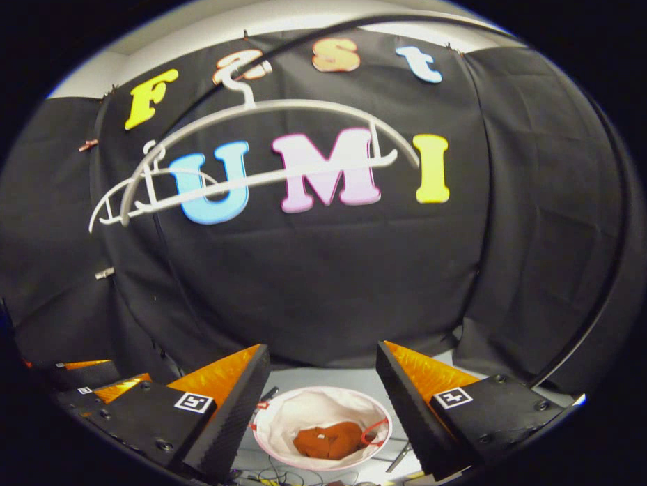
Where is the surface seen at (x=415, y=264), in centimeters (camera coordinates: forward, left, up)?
(80.3, -35.5, -9.3)

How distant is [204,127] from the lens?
60.5 cm

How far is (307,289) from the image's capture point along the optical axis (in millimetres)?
791

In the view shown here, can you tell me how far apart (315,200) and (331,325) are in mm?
564

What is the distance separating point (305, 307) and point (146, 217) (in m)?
0.753

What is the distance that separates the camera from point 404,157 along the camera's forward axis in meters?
0.680

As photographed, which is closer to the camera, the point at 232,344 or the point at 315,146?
the point at 315,146

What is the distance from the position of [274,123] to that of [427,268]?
2.727 ft

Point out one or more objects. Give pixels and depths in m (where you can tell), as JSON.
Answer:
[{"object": "white laundry hamper", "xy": [297, 413]}, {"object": "pale grey floor", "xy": [352, 376], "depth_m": 0.978}, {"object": "rust-orange garment", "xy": [329, 439]}]

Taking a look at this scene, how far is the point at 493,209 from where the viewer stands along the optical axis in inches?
29.18

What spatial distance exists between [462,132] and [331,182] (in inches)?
24.56

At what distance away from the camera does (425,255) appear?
795 mm

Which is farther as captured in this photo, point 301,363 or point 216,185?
point 301,363

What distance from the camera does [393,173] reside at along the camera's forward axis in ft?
2.273

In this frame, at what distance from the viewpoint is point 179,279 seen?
2.469ft

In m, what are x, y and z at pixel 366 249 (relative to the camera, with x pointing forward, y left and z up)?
(0.762, -0.150, -0.027)

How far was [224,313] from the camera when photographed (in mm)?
800
